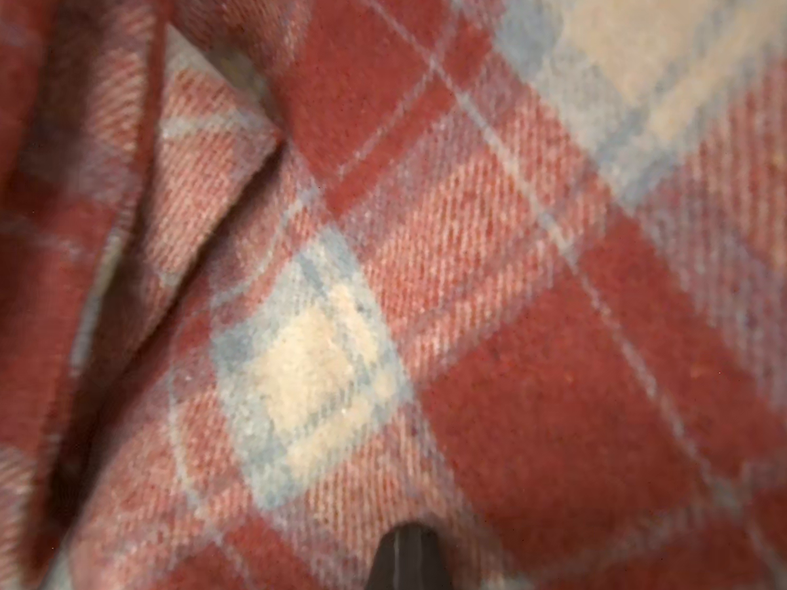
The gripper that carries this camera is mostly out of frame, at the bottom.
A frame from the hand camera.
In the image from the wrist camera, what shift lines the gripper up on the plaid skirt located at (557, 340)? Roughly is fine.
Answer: 3 cm to the right, then 5 cm up
